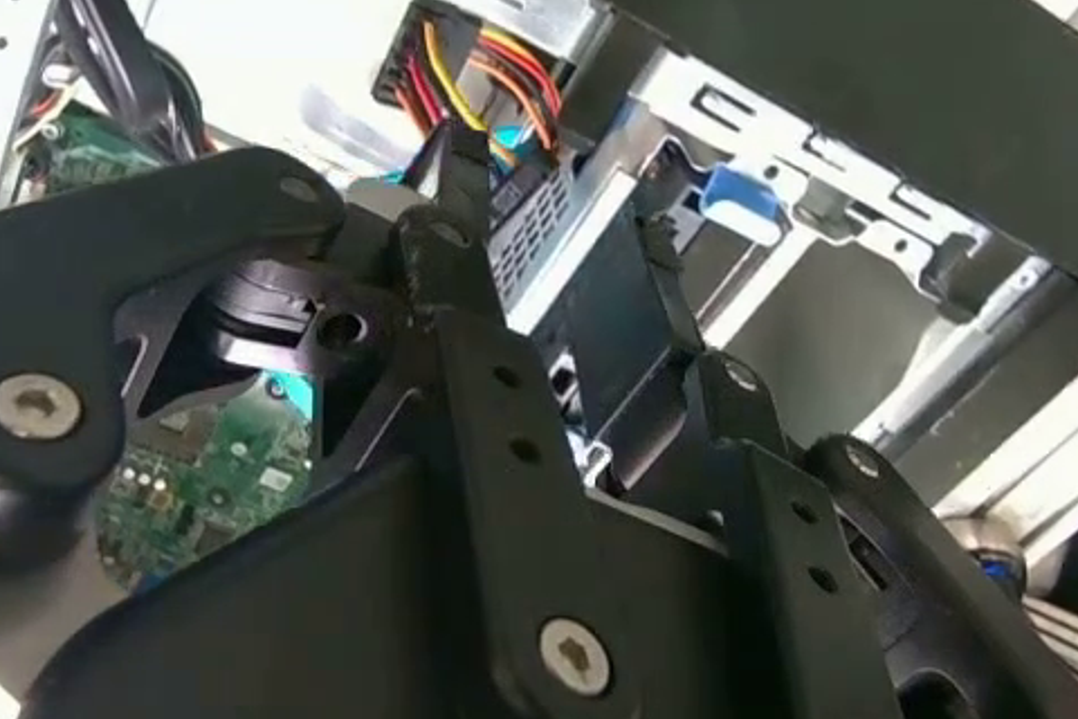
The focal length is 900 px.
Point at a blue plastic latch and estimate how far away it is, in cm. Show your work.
Position in the image: (740, 201)
Edges: (706, 186), (781, 224)
Apparent size = √((781 − 706)² + (224 − 186)²) = 84 px
Actual size ≈ 1.7 cm
Depth = focal length × actual size / apparent size = 900 × 1.7 / 84 = 18.2 cm
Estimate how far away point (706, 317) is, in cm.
20.6
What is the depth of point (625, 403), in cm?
12.9
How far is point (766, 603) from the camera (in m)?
0.078
